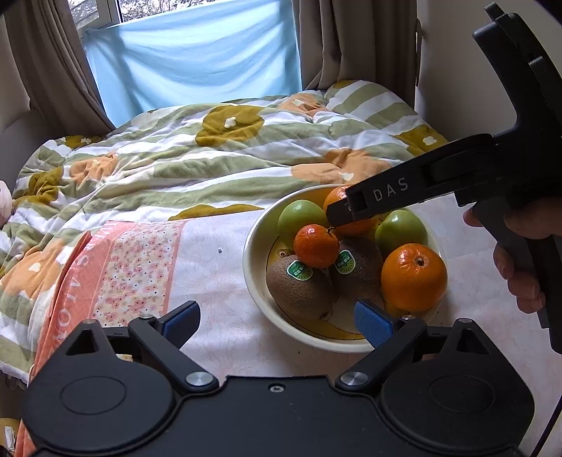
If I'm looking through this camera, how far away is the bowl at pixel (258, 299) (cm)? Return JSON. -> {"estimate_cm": 21}
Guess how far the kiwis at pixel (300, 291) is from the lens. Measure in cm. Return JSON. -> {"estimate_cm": 21}
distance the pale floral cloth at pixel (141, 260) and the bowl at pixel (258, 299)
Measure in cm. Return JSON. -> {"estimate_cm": 18}
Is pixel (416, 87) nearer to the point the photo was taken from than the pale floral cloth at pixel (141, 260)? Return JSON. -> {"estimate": false}
